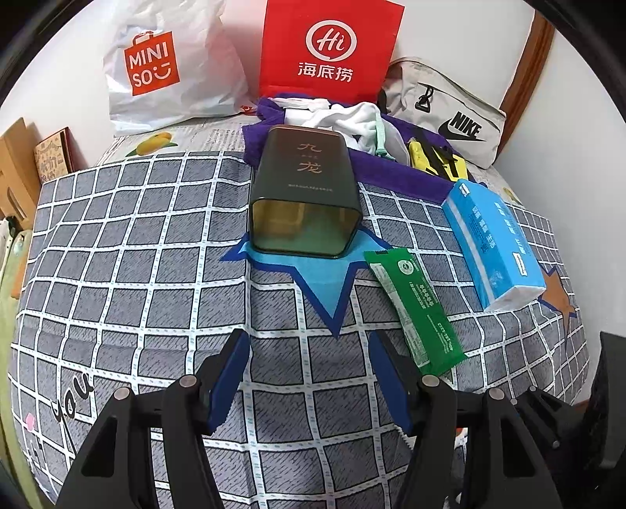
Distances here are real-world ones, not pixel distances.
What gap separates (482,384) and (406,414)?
17.6 cm

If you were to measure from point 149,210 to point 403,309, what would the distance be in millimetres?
259

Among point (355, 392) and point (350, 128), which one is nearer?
point (355, 392)

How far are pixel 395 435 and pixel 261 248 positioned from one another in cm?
18.1

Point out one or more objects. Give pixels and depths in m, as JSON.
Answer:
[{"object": "dark tin", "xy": [305, 196], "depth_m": 0.157}]

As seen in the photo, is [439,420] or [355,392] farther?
[355,392]

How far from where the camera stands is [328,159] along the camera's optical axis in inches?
7.25

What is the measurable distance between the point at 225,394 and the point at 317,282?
12.9cm

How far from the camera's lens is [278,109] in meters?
0.291

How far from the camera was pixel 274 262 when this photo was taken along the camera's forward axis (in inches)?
7.82

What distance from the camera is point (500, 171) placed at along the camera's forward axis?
1.858 ft

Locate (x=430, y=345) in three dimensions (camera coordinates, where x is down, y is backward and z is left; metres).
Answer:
(0.059, -0.170, -0.097)

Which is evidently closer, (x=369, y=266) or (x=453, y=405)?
(x=453, y=405)

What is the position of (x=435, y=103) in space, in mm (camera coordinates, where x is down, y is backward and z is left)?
(-339, -345, -254)

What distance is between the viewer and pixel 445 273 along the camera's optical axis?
0.738 feet

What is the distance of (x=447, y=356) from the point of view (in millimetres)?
165

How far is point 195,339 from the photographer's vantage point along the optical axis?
0.147 metres

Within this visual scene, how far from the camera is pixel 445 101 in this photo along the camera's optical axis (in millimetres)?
338
